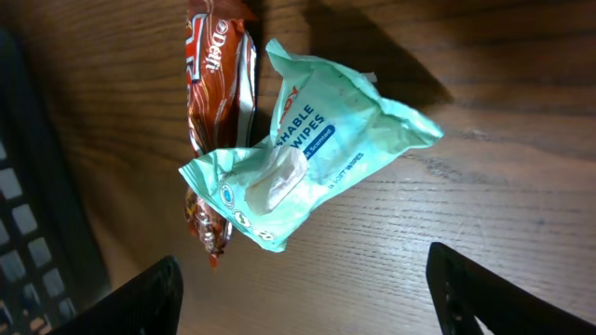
the wipes pack at (x=317, y=148) horizontal offset from tool tip: Right 9mm
the snack bar at (x=214, y=84) horizontal offset from tool tip: Left 42mm
the snack bar at (x=214, y=84) along-axis distance ahead of gripper: 86mm
